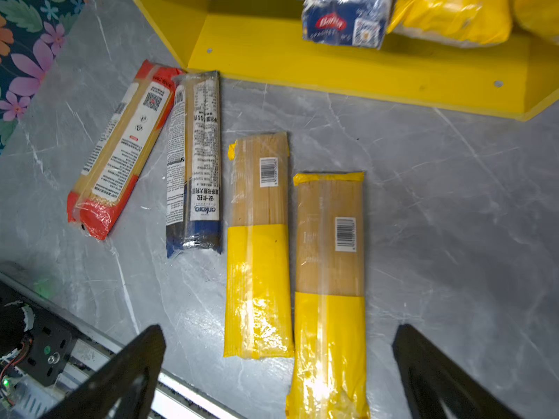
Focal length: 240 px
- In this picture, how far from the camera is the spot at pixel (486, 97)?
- 29.8 centimeters
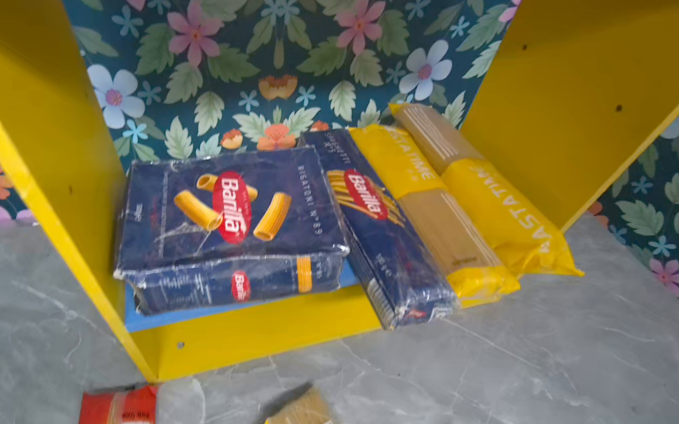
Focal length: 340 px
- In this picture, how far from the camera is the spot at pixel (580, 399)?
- 47.8 centimeters
